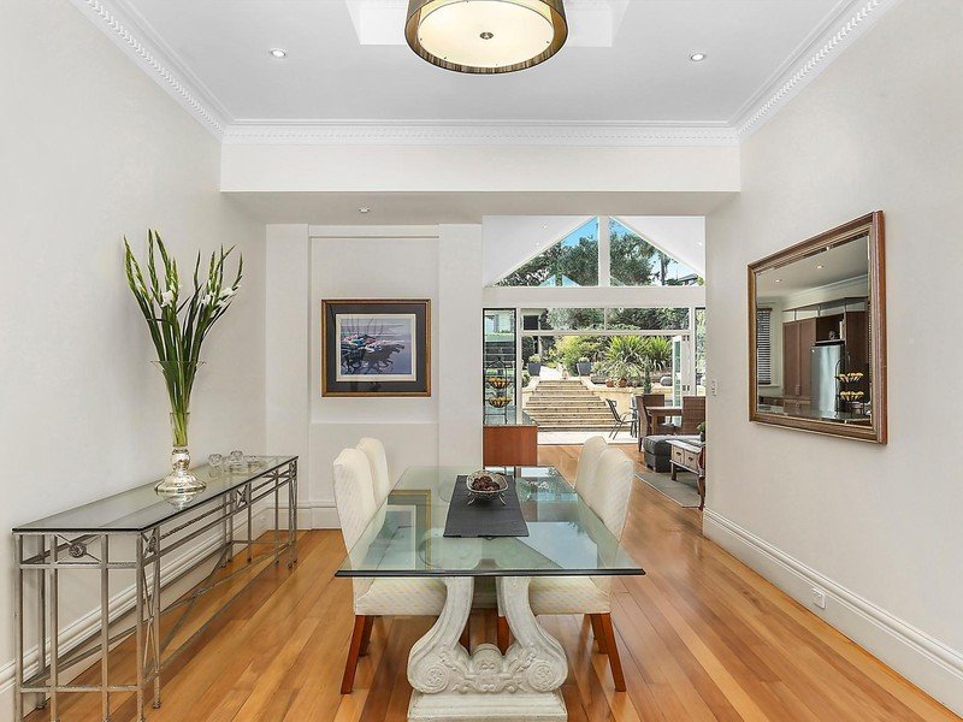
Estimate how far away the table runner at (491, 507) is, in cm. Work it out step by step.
Opposite edges: (444, 530), (528, 530)
Actual span ≈ 34.8 cm
Span in pixels = 528 − 444 = 84 px
Focal length ≈ 600 px
Distance = focal length × actual span / span in pixels = 600 × 34.8 / 84 = 248.6 cm
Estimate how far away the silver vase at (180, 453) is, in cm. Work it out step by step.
Opposite edges: (171, 413), (203, 489)
Actual span ≈ 39.0 cm
Span in pixels = √((203 − 171)² + (489 − 413)²) = 82 px
Distance = focal length × actual span / span in pixels = 600 × 39.0 / 82 = 285.4 cm
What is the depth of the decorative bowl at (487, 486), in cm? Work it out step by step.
Opposite edges: (466, 486), (508, 486)
Actual span ≈ 19.0 cm
Span in pixels = 508 − 466 = 42 px
Distance = focal length × actual span / span in pixels = 600 × 19.0 / 42 = 271.4 cm
